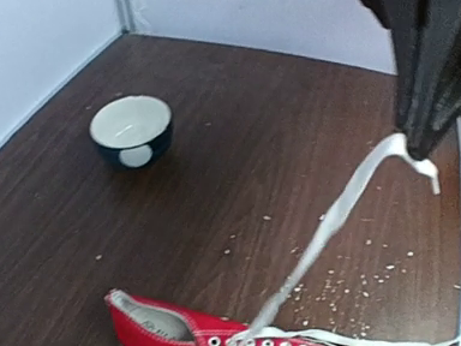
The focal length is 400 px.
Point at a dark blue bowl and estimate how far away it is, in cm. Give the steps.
Location: (130, 131)
Edge pixels: (90, 132), (172, 132)
Size in the image = 172 − 90 = 82 px
True size ≈ 11.0 cm
Distance = focal length × true size ÷ size in the image = 400 × 11.0 ÷ 82 = 53.7 cm
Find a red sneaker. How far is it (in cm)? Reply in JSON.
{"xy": [184, 345], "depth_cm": 32.7}
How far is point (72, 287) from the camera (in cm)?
43.8
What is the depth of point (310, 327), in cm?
37.6
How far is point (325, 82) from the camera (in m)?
0.666
